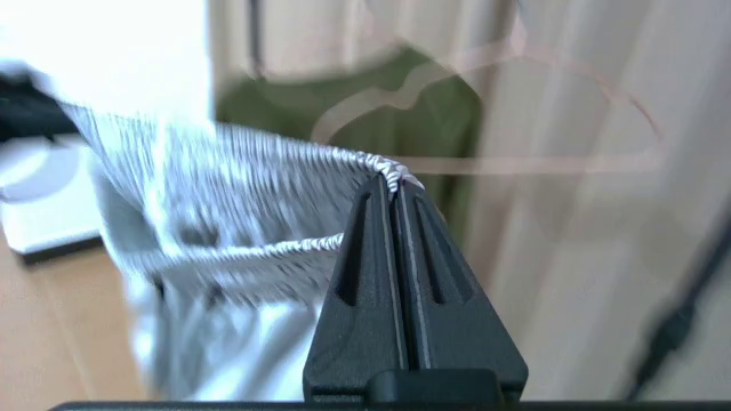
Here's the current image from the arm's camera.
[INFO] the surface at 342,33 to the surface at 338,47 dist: 0.031 m
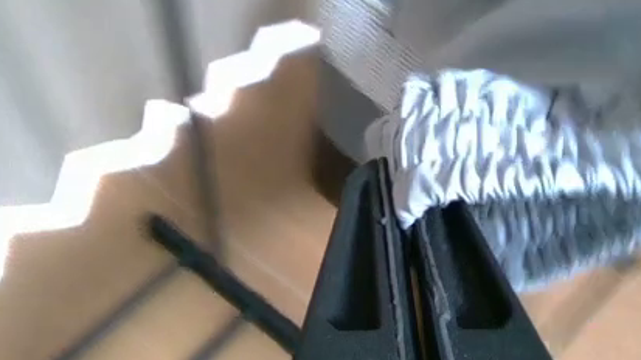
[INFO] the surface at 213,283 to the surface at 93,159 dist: 0.333 m
